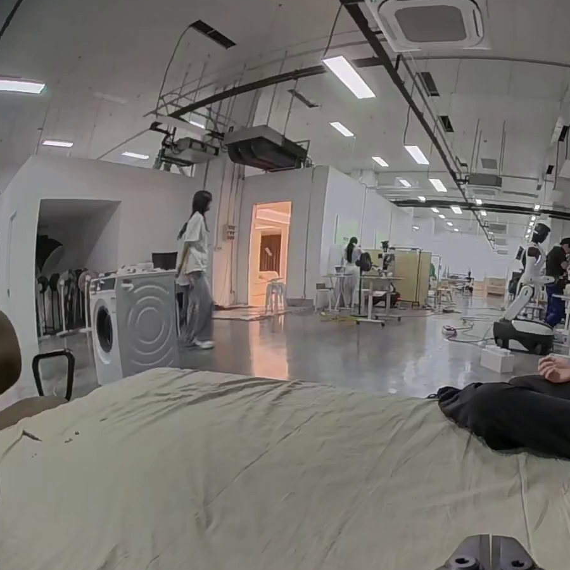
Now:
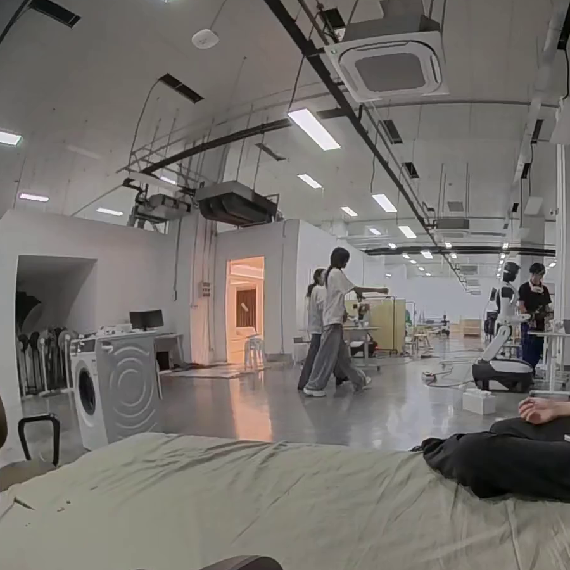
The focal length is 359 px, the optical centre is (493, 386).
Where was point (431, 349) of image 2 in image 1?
[453, 304]
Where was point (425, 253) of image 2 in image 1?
[455, 208]
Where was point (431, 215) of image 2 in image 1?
[464, 170]
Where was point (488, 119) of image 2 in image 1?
[529, 78]
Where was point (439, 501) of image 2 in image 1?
[450, 449]
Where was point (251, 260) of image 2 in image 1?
[278, 205]
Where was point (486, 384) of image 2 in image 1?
[506, 343]
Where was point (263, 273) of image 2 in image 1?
[289, 219]
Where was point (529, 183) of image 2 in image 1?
[566, 146]
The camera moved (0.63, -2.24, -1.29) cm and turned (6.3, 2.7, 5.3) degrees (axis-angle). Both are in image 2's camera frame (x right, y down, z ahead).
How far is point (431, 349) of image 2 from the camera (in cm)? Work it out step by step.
In image 1: (453, 304)
Lens distortion: small
With the camera's turn undone = (453, 304) rotated by (-6.3, -2.7, -5.3) degrees = (431, 349)
Disparity in x = 431 − 431 = 0 px, too small to triangulate
Estimated depth ≈ 701.8 cm
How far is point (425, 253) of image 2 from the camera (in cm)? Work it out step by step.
In image 1: (455, 208)
Lens distortion: too large to triangulate
Estimated depth ≈ 708.0 cm
